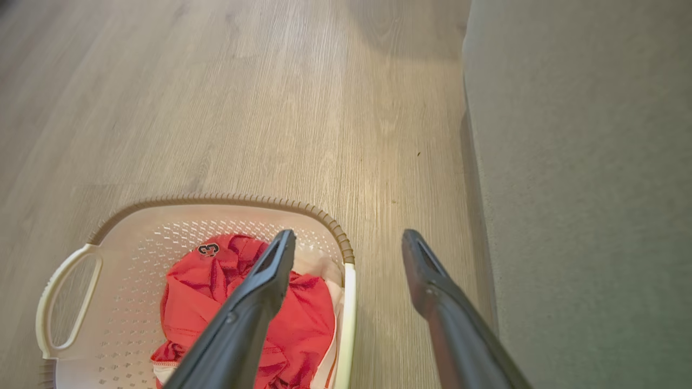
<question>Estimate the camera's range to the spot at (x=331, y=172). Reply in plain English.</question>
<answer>454 mm or so.</answer>
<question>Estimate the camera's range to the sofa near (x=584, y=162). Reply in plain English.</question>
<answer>145 mm or so.</answer>
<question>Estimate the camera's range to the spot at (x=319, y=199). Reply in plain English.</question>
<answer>436 mm or so.</answer>
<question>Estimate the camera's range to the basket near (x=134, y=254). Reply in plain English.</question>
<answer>317 mm or so.</answer>
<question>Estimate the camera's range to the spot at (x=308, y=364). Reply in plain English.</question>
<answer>283 mm or so.</answer>
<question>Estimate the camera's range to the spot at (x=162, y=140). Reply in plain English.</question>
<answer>550 mm or so.</answer>
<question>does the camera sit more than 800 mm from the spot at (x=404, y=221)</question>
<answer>no</answer>
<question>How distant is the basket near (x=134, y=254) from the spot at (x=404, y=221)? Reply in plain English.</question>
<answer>Approximately 355 mm.</answer>
